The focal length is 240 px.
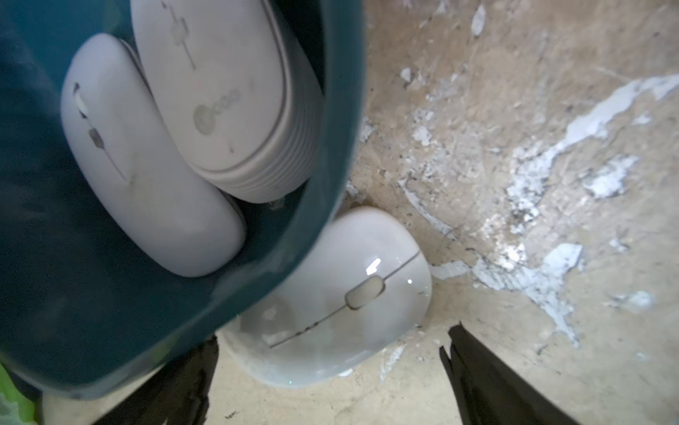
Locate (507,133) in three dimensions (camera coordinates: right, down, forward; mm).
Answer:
(63, -26, 88)

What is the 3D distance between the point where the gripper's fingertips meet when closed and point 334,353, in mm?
5

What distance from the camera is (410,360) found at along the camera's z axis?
11.9 cm

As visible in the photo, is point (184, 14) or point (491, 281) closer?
point (184, 14)

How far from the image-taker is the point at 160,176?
9.9cm

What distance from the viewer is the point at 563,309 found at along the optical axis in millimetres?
96

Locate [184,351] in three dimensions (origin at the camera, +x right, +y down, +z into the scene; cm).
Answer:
(-4.6, 4.0, 7.1)

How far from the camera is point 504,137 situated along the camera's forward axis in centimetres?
8.8

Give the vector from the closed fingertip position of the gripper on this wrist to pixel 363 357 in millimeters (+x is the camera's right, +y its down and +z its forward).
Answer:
(11, 8, 4)

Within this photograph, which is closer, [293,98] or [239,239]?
[293,98]

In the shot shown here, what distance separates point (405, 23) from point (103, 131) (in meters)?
0.128

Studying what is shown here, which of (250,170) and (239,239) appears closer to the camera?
(250,170)

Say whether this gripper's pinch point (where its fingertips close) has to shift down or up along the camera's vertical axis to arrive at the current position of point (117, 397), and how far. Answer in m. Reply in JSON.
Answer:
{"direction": "down", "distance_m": 0.093}

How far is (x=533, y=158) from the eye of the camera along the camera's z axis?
8.8cm

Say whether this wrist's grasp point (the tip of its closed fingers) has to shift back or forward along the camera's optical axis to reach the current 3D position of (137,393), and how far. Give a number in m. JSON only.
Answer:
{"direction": "back", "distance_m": 0.031}

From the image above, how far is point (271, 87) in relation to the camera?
7.4 centimetres

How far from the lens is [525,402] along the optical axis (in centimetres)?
6.1

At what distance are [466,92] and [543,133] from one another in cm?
3.0

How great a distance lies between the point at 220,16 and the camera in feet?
0.236

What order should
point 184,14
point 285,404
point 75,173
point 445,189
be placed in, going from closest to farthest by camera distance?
point 184,14 < point 445,189 < point 75,173 < point 285,404

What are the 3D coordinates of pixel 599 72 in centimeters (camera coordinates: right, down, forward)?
(8.7, -4.2, 7.8)

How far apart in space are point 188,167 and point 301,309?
0.070 metres

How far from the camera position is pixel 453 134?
0.092 metres

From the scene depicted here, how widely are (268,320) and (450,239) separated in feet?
0.266

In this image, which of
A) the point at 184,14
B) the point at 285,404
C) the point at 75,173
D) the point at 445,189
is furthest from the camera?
the point at 285,404

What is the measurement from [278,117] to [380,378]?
5.05 inches

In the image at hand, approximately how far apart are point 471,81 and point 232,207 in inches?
4.23
